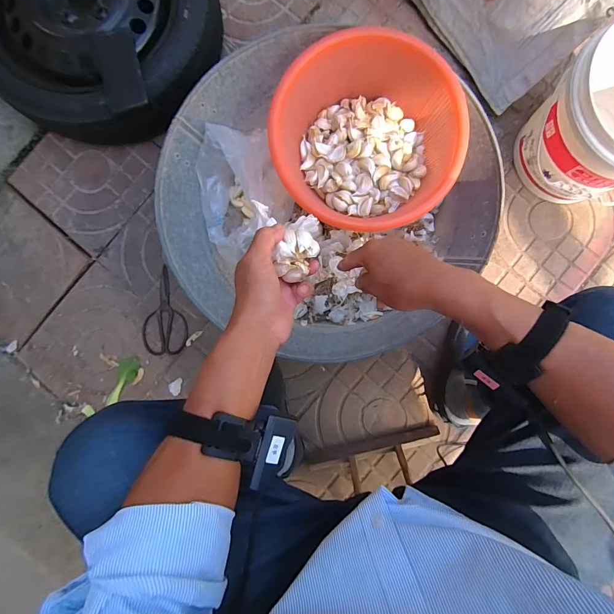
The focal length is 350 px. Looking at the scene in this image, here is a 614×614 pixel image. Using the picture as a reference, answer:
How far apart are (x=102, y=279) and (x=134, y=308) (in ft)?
0.33

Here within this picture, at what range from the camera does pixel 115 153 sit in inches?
32.64

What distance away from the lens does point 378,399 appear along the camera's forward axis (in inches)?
30.80

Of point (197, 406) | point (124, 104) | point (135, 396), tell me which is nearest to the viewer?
point (197, 406)

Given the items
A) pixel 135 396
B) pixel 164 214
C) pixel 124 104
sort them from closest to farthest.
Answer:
1. pixel 164 214
2. pixel 124 104
3. pixel 135 396

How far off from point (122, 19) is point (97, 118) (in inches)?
8.43

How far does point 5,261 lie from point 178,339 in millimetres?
460

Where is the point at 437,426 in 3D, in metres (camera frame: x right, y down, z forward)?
(0.295, 0.264, 0.763)

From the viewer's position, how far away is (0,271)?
882 mm

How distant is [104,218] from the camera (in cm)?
84.1

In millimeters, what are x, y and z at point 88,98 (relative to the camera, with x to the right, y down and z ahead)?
(-435, -424, 716)

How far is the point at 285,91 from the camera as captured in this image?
1.865 feet

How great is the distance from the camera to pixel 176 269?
62.4cm

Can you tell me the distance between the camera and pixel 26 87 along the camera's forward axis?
0.74m

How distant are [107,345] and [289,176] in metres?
0.58

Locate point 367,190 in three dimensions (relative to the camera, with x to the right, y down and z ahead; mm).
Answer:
(119, -225, 643)

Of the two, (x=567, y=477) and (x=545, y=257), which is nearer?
(x=567, y=477)

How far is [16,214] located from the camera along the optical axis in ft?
2.87

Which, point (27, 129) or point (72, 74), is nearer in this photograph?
point (72, 74)

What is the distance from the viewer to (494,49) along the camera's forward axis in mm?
656

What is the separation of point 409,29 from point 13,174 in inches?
39.38

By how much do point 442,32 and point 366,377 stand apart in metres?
0.80

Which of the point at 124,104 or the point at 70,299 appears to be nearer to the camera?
the point at 124,104
